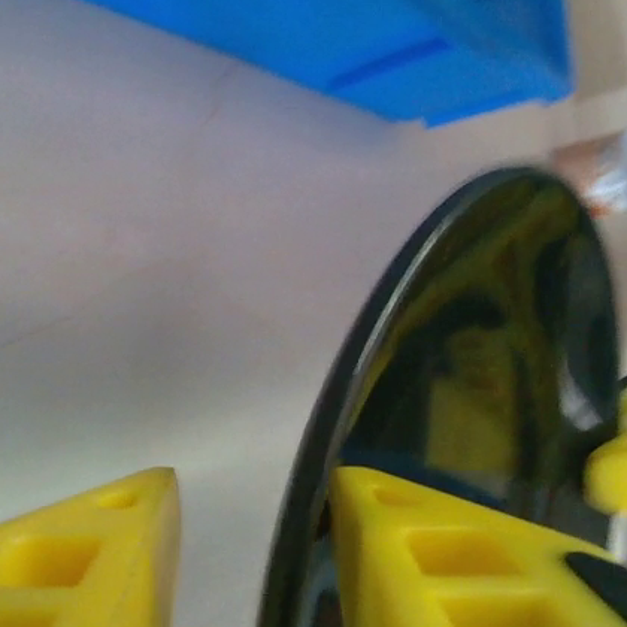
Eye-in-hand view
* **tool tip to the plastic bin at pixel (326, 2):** 18.6 centimetres
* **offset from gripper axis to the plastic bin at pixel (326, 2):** 2.7 centimetres right, 7.0 centimetres up
